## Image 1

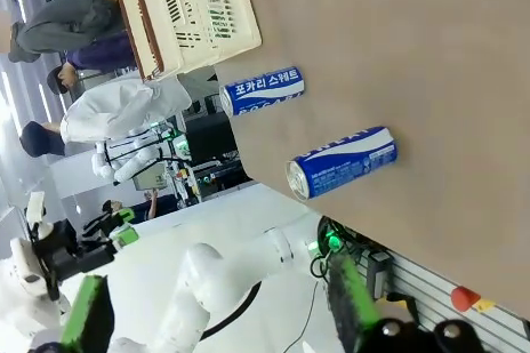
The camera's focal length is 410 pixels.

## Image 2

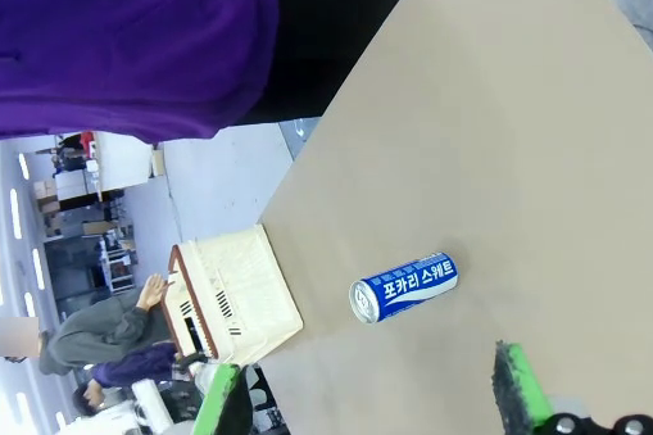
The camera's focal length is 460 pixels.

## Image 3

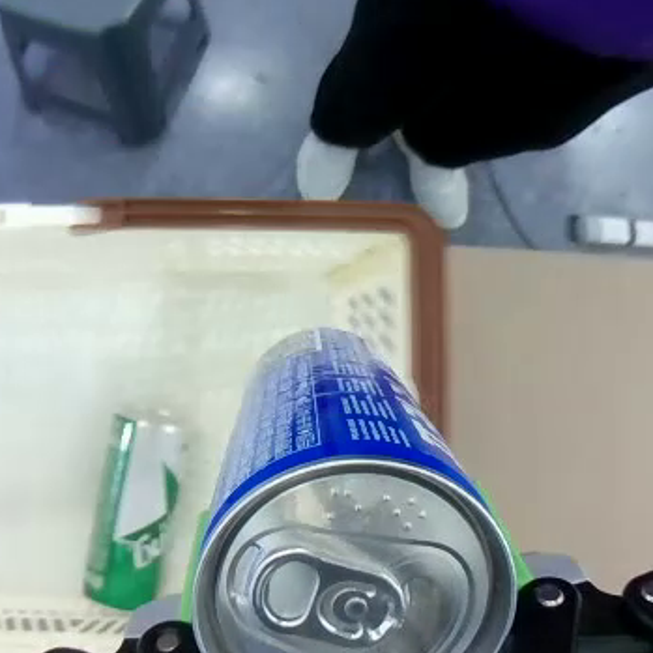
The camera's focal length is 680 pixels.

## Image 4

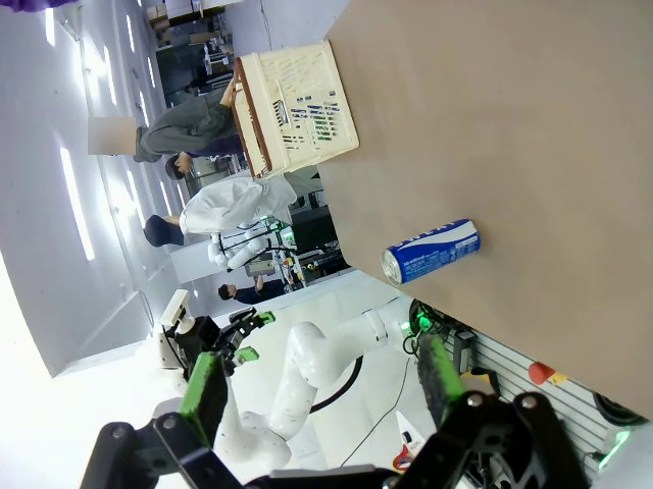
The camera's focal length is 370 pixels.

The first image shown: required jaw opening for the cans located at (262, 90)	0.05 metres
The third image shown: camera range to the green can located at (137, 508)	0.42 metres
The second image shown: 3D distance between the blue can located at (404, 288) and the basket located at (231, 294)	0.51 metres
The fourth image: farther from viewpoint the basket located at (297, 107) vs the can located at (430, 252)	the basket
